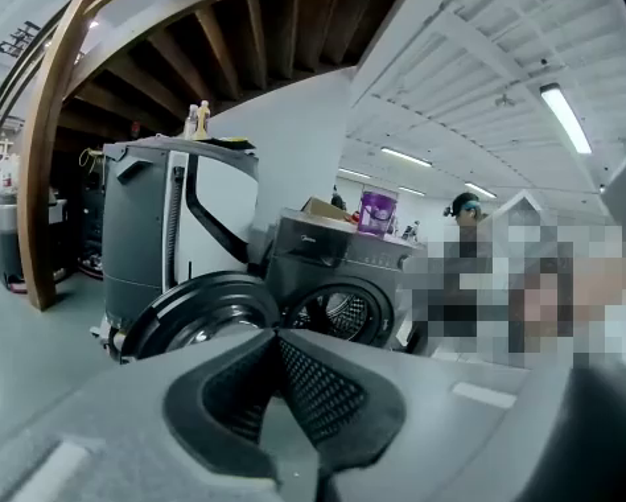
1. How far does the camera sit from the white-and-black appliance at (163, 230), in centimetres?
60.5 centimetres
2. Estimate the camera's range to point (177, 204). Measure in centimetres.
60.6 centimetres
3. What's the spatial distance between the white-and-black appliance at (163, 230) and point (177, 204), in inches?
4.6 inches
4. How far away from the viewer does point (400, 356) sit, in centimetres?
8.3 centimetres
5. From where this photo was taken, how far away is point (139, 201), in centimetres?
54.7 centimetres
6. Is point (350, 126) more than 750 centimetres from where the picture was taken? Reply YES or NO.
NO
